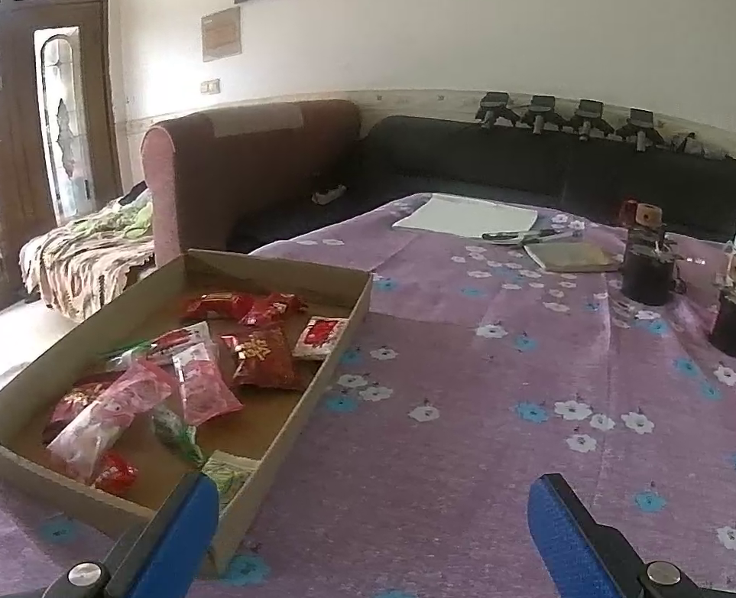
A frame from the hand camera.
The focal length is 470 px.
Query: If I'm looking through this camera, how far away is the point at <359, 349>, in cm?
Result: 37.6 centimeters.
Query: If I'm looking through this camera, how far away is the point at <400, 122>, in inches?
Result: 75.1 inches.
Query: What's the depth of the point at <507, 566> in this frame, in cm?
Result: 19.1 centimeters.
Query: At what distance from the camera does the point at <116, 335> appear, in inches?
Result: 14.4 inches.
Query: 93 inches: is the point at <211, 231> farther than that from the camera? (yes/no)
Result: No.
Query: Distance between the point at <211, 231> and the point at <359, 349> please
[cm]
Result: 125.0 centimeters.
